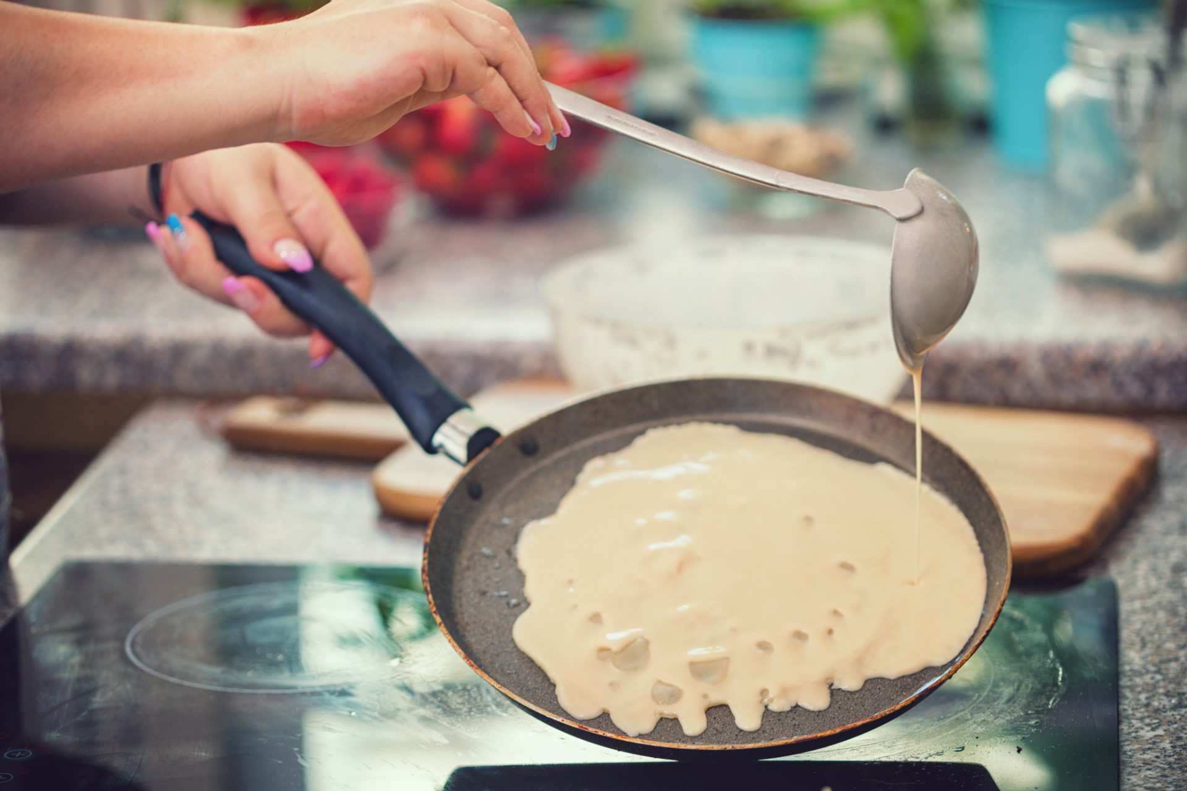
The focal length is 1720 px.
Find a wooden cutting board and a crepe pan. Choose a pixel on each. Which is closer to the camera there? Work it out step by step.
Wooden cutting board: pixel (1001, 444), depth ~ 99.5 cm
Crepe pan: pixel (557, 463), depth ~ 88.6 cm
Comparison: 88.6 < 99.5
Answer: crepe pan
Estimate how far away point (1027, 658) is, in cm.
81.9
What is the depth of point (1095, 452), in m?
0.98
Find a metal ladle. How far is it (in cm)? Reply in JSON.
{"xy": [913, 211], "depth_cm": 76.9}
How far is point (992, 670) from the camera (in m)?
0.81
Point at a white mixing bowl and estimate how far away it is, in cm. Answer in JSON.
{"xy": [729, 313], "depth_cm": 102.7}
